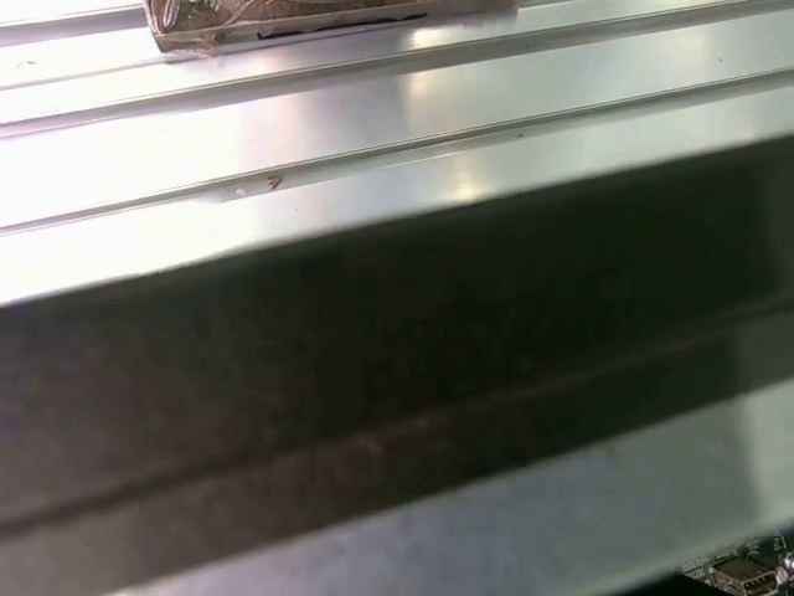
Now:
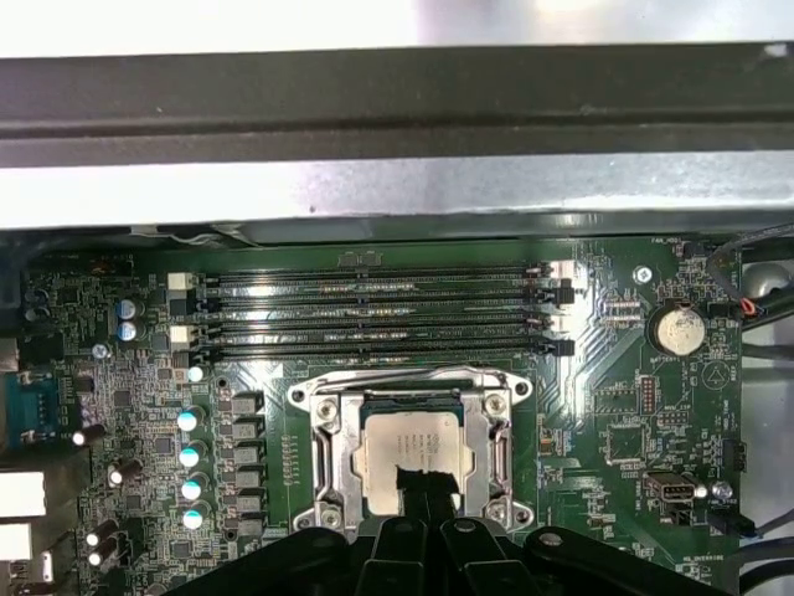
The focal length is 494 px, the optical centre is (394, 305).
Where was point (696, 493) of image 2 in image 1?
[780, 580]
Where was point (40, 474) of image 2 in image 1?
out of view
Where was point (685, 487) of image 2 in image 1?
[765, 576]
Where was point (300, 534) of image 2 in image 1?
on the gripper
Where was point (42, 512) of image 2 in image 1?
out of view
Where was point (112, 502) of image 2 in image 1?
out of view
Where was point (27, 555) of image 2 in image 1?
out of view
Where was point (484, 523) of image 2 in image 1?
out of view
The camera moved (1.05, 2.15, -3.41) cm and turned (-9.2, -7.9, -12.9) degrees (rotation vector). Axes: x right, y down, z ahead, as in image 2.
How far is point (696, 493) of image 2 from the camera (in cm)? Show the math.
Same point in image 1: (780, 580)
Lens distortion: small
Corrected for the turn = (780, 580) rotated by (9.2, 7.9, 12.9) degrees = (792, 594)
Disparity in y = 594 - 493 = 101 px
Pixels from centre = 594 - 305 = 289 px
Depth = (focal length * move down - pixels from centre * move ahead) / disparity = (494 * 2.15 - 289 * (-3.41)) / 101 = (1062.1 - (-985.49)) / 101 = 2047.59 / 101 = 20.3 cm
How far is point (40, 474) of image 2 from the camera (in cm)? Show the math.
Same point in image 1: out of view, so can't triangulate
Depth by eye ≈ 18.1 cm
